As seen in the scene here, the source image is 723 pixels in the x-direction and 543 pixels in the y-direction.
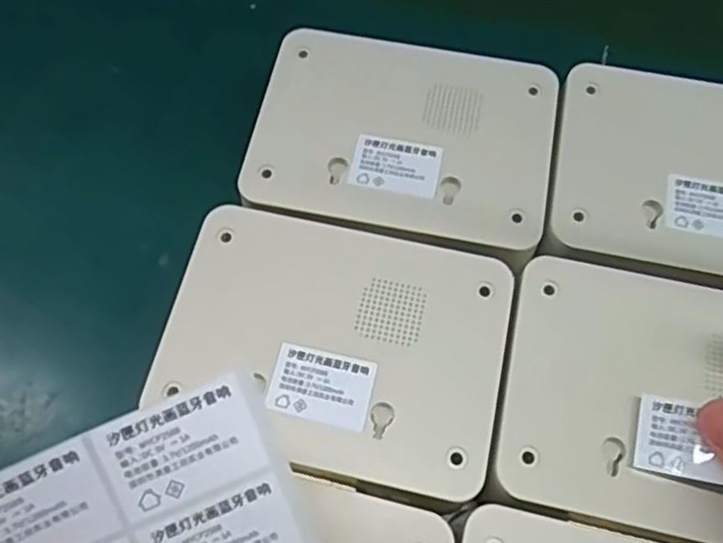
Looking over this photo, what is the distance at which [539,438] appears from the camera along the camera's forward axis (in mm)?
265

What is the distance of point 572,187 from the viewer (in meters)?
0.31

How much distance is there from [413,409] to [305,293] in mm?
67

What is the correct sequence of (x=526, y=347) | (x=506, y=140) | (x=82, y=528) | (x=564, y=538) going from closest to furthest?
(x=82, y=528) → (x=564, y=538) → (x=526, y=347) → (x=506, y=140)

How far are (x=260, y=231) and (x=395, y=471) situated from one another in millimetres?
119

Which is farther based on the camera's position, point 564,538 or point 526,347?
point 526,347

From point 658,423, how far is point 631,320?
1.80 inches

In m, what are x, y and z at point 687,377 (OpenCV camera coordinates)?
(0.132, 0.043, 0.273)

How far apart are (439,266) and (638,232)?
0.09m

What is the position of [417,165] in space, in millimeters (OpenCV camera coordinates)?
(26, -49, 312)

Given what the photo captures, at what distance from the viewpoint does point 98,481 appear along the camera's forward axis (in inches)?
7.16

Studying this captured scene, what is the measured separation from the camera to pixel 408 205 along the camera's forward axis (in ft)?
1.00

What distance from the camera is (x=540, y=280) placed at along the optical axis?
0.954ft

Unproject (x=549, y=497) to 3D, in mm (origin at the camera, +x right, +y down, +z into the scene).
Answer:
(71, 86, 257)

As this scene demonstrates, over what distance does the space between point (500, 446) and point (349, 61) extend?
196 millimetres

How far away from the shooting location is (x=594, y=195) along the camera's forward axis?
12.06 inches

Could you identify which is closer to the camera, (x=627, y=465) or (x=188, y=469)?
(x=188, y=469)

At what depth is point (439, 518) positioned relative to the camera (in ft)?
0.84

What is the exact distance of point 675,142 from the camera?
0.32 meters

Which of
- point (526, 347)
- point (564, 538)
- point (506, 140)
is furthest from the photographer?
point (506, 140)

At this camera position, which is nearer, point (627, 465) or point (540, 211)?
point (627, 465)

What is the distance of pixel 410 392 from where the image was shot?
0.896 feet
